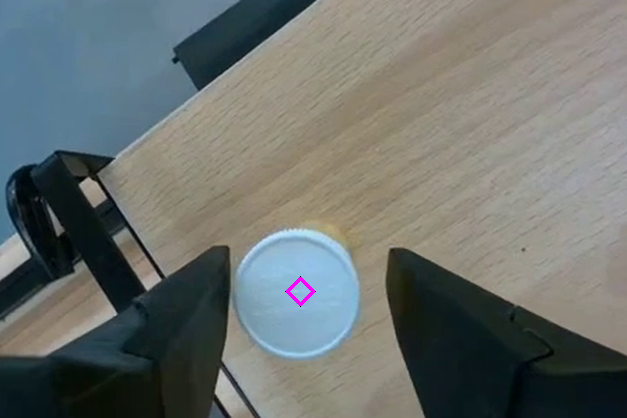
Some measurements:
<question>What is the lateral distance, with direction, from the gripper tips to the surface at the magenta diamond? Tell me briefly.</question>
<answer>About 5 mm left, I think.</answer>
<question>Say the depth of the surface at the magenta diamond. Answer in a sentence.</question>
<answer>It's about 84 mm away.</answer>
